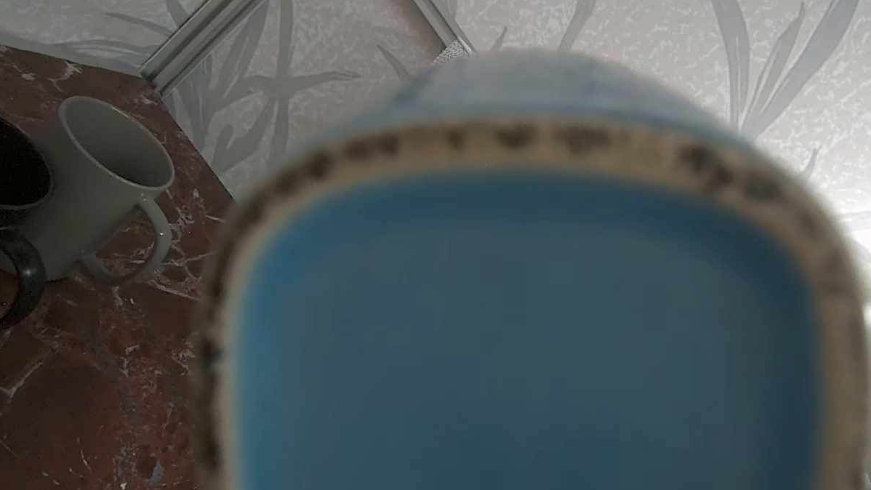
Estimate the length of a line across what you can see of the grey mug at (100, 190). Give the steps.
Actual size ≈ 12.6 cm
Edge pixels: (93, 275), (108, 104)
Apparent size = √((108 − 93)² + (275 − 104)²) = 172 px
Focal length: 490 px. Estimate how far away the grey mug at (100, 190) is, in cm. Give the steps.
Depth = focal length × actual size ÷ apparent size = 490 × 12.6 ÷ 172 = 35.9 cm
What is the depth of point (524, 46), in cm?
69.4
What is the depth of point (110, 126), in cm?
38.6
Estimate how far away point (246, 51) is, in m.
0.716
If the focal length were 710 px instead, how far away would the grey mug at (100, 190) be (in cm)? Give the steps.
Depth = focal length × actual size ÷ apparent size = 710 × 12.6 ÷ 172 = 52.0 cm
